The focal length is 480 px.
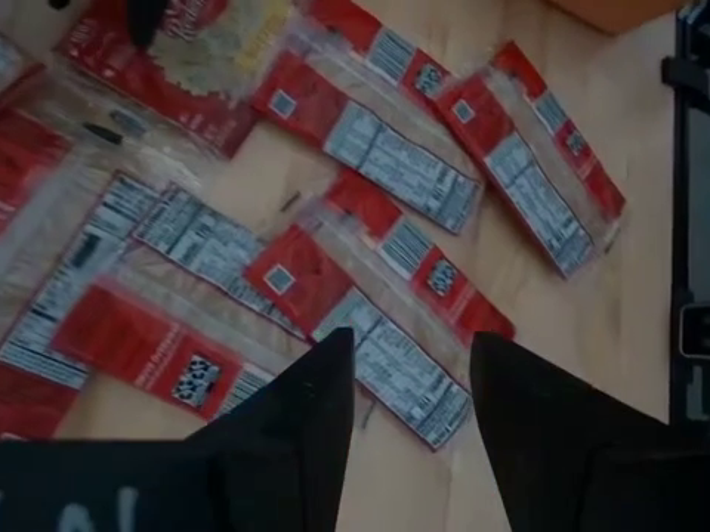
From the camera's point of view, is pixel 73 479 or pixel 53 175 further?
pixel 53 175

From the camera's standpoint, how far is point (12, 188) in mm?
238

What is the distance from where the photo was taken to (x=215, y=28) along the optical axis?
11.28 inches

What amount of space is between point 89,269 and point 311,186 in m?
0.13

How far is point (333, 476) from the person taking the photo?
0.261ft

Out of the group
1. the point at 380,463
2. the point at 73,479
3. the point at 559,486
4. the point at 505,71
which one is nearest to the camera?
the point at 73,479

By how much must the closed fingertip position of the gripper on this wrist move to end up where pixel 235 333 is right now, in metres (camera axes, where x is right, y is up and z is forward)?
(-0.079, -0.016, 0.151)

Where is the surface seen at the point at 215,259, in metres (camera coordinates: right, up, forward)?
(-0.075, 0.004, 0.264)

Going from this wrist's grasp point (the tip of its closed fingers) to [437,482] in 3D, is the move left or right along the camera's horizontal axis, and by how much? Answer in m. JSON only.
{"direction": "right", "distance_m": 0.037}

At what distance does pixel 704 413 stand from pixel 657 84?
0.29m

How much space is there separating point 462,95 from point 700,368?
28.4 cm

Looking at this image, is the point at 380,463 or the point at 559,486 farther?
the point at 380,463

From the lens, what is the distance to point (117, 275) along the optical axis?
0.24 m

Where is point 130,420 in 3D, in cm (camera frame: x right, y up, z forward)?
(-11.5, -7.9, 24.8)

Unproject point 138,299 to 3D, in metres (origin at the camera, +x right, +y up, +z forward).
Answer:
(-0.109, -0.017, 0.245)

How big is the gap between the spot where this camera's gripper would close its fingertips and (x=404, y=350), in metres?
0.18

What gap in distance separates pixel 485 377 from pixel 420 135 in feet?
0.83

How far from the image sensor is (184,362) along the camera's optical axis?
0.25m

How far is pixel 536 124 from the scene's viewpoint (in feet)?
1.14

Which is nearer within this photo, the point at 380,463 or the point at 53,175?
the point at 53,175

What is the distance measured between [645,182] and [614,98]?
0.08 meters

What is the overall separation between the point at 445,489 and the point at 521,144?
242mm

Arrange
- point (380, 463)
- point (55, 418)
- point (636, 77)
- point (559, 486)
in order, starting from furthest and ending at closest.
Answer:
point (636, 77) > point (380, 463) > point (55, 418) > point (559, 486)

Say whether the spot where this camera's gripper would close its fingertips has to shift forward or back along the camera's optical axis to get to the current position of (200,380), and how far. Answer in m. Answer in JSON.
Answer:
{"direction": "forward", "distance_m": 0.140}

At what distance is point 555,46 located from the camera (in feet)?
1.30

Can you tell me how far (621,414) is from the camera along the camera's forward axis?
0.07m

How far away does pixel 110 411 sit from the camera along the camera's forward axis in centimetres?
24.6
